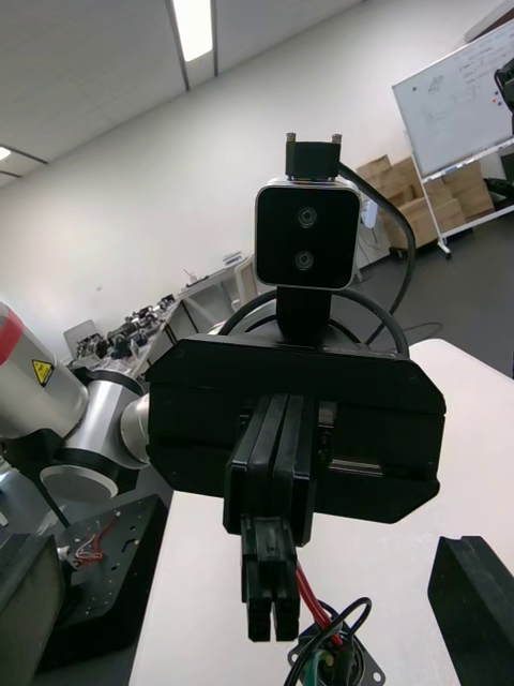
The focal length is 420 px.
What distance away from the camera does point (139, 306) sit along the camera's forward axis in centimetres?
497.0

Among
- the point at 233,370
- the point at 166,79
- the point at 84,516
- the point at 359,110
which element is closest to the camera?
the point at 233,370

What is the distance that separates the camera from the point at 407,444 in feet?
0.514

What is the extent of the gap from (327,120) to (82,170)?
9.018ft

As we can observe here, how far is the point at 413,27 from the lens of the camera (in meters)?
4.322

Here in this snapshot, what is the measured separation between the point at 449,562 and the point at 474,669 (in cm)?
1.9

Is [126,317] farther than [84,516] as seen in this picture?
Yes

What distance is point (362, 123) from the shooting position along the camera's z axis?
453.7 centimetres

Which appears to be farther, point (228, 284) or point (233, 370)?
point (228, 284)

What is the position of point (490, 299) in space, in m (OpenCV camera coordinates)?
(1.660, -0.309, 2.894)

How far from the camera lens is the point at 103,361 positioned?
122.58 inches

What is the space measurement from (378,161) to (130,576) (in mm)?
4335

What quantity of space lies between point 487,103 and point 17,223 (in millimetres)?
4992

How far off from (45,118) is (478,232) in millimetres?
4384

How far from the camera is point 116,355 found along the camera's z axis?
3022 millimetres

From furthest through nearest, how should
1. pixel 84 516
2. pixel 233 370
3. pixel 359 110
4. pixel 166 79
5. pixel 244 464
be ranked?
pixel 359 110, pixel 166 79, pixel 84 516, pixel 233 370, pixel 244 464

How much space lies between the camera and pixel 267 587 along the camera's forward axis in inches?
3.25

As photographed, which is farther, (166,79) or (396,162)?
(396,162)

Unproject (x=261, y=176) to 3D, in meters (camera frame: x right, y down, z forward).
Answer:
(0.118, -1.862, 4.659)

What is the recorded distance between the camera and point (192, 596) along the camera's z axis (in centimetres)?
63.7

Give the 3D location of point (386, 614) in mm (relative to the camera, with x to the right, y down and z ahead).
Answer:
(155, 310, 478)

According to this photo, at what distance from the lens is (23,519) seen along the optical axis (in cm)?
284.4

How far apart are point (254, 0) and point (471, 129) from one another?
2214 mm
